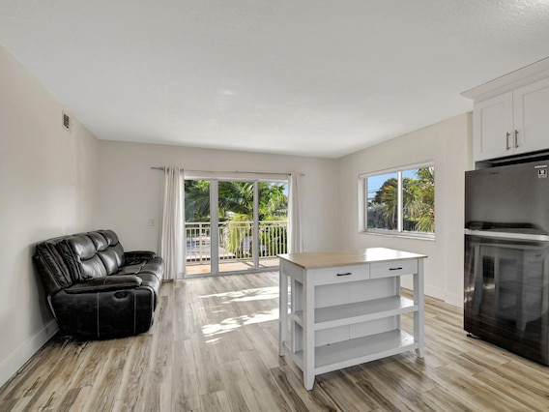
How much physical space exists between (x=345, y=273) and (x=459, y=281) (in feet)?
7.90

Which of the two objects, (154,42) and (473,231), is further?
(473,231)

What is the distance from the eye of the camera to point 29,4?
1.80m

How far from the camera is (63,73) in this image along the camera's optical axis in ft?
8.90

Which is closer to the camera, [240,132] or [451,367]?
[451,367]

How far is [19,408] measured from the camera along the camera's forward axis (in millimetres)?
1948

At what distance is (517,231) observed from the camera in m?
2.42

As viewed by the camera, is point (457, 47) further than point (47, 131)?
No

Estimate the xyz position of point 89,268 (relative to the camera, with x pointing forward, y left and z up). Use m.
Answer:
(3.19, 1.98, -0.67)

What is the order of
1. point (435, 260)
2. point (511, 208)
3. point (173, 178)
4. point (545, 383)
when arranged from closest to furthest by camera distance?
point (545, 383) < point (511, 208) < point (435, 260) < point (173, 178)

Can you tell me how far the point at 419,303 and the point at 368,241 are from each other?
3.13 m

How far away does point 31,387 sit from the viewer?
2.20 m

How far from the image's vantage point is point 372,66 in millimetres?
2451

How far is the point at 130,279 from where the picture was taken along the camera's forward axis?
299 cm

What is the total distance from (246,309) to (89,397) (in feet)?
6.59

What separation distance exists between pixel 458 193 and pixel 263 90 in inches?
110

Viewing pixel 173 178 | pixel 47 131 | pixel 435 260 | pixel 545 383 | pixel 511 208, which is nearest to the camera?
pixel 545 383

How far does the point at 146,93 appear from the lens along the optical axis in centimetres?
309

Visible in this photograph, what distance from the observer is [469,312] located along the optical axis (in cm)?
281

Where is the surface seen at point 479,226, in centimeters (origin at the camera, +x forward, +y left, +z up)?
(273, -200, -20)

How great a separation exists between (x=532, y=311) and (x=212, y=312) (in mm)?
3286

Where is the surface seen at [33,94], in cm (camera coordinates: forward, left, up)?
(278, 223, 104)

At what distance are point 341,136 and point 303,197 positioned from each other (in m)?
2.05
